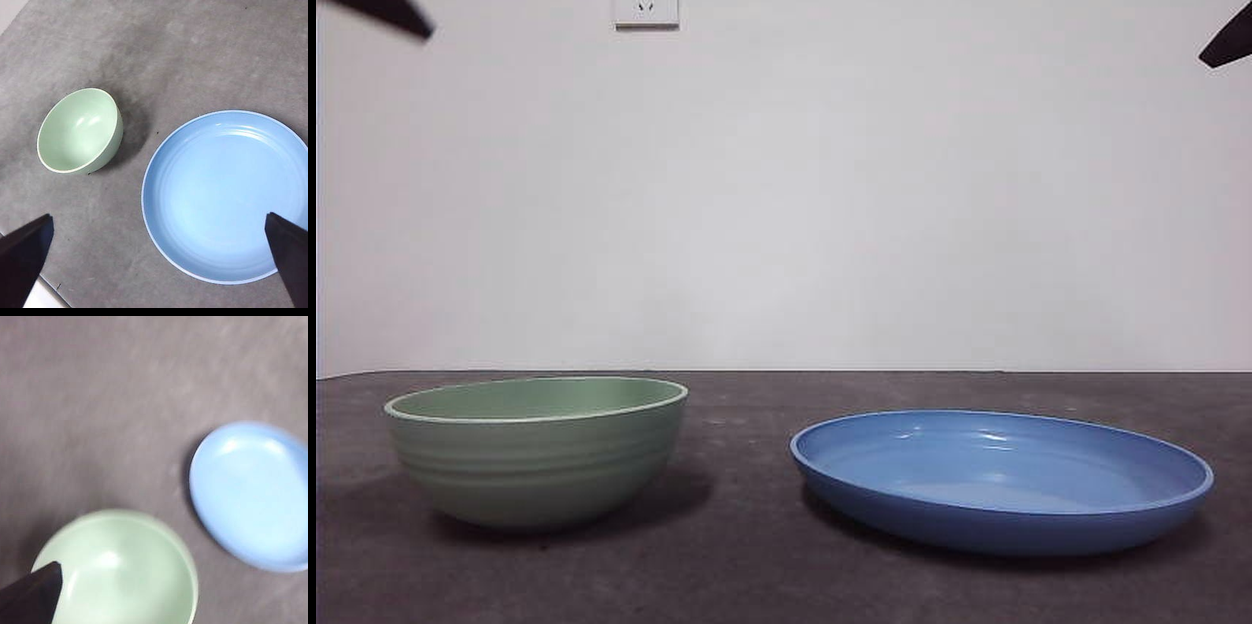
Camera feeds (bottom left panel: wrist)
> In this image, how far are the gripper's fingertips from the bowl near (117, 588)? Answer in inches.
around 9.6 in
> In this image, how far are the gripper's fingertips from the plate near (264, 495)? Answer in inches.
around 13.4 in
